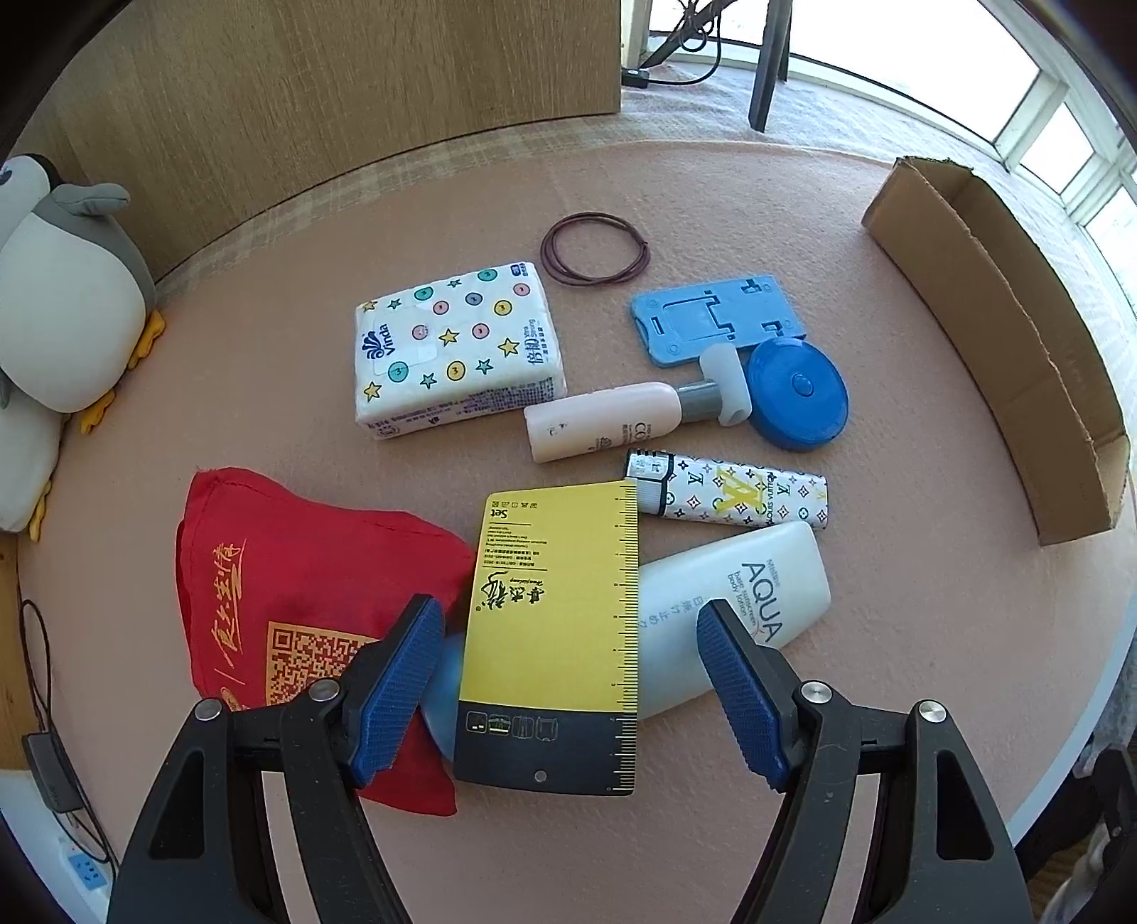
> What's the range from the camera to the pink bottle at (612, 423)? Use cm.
Looks like 14.7 cm.
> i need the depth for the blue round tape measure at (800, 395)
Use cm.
The camera is 15.7 cm from the blue round tape measure at (800, 395).
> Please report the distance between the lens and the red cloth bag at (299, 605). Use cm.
About 10.3 cm from the camera.
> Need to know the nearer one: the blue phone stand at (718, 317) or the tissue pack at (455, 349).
Should be the tissue pack.
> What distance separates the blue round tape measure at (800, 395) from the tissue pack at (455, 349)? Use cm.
That's roughly 13.3 cm.
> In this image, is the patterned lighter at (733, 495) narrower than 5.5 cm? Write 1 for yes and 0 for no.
1
